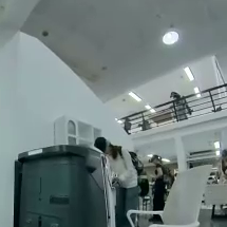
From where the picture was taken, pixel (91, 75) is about seven hundred twenty-three centimetres away.
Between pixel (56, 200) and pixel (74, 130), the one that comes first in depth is pixel (56, 200).
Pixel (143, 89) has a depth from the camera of seven hundred twenty-nine centimetres.
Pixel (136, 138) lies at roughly six hundred forty centimetres from the camera.
